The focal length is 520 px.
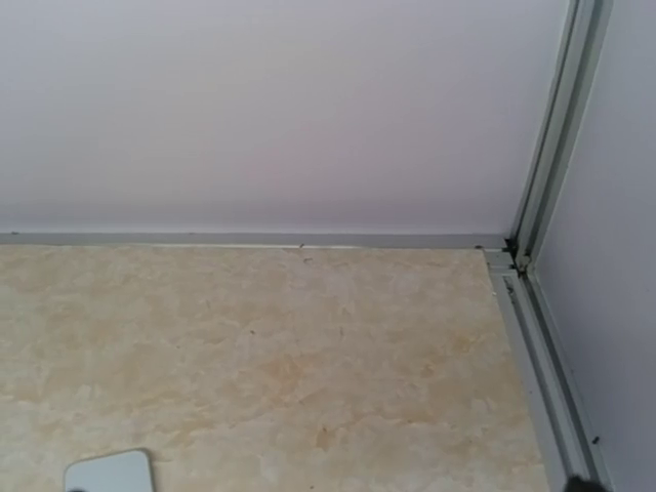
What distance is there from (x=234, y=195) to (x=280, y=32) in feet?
0.646

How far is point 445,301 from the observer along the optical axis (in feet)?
1.734

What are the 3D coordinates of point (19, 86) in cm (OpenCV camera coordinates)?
(-32.5, -17.1, 50.1)

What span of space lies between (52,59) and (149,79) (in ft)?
0.345

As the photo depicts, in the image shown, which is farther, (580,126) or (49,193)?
(49,193)

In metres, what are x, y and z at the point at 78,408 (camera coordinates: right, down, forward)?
(-0.215, 0.143, 0.425)

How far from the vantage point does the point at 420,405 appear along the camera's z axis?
1.425 feet

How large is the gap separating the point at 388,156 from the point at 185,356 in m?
0.296

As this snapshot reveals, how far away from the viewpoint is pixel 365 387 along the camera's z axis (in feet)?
1.472

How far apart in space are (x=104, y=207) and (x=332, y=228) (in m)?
0.278

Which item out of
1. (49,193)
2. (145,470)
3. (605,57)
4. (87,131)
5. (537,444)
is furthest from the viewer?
(49,193)

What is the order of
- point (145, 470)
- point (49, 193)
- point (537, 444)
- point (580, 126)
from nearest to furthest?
point (145, 470), point (537, 444), point (580, 126), point (49, 193)

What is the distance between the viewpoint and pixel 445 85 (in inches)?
19.93

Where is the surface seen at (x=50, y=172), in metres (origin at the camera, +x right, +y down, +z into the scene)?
(-0.321, -0.087, 0.571)

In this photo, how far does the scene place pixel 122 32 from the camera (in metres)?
0.470

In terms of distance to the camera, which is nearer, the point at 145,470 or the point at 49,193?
the point at 145,470

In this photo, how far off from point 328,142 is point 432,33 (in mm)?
156

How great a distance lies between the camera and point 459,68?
494 mm

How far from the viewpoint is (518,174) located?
572 mm

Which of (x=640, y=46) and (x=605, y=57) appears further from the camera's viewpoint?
(x=605, y=57)

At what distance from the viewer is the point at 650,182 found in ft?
1.241

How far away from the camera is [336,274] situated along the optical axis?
558mm

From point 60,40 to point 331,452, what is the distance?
18.28 inches
